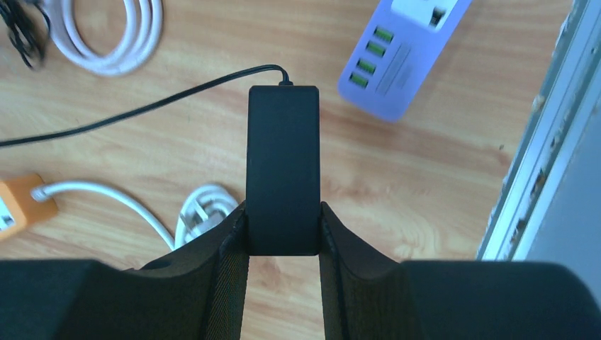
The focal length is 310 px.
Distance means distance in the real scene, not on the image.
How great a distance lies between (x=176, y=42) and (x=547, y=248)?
0.343 m

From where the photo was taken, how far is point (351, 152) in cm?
24.0

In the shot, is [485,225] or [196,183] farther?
[196,183]

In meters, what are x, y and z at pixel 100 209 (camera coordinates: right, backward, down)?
(-0.195, -0.300, 0.041)

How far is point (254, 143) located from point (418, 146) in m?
0.151

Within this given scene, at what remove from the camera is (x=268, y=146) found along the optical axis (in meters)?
0.124

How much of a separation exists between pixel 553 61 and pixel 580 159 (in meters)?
0.079

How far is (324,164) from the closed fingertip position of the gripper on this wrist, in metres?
0.103

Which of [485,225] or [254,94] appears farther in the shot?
[485,225]

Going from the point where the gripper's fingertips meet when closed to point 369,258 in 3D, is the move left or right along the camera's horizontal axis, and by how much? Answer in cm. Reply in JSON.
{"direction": "right", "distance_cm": 2.5}

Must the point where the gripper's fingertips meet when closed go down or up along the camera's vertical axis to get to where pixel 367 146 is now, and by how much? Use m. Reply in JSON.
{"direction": "up", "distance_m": 0.036}

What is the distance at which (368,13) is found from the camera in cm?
21.9

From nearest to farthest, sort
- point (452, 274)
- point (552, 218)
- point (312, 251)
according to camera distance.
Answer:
point (452, 274) → point (312, 251) → point (552, 218)

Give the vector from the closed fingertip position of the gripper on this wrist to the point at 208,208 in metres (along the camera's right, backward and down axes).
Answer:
(-0.068, -0.103, 0.014)

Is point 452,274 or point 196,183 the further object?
point 196,183

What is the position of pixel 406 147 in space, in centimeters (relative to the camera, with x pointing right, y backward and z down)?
(8.3, -23.1, -1.6)

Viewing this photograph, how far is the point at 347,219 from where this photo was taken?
0.825 ft

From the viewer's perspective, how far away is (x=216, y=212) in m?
0.251

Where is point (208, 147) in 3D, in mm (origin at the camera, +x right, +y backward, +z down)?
(-78, -264, -18)

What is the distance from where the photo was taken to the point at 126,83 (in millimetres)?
268

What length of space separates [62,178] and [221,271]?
0.307 meters

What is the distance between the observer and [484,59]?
210 mm

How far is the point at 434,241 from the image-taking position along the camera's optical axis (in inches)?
9.46

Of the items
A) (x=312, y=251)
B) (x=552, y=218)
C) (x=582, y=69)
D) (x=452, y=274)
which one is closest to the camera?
(x=452, y=274)

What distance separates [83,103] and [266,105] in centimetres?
24.5

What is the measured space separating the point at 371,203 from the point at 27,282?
0.230m

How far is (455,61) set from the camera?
213 mm
